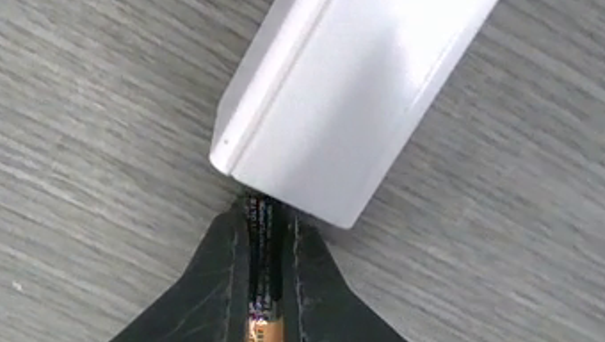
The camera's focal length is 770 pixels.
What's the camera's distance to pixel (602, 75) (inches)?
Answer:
5.5
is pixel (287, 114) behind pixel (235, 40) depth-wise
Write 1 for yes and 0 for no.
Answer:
0
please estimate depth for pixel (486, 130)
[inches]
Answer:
5.7
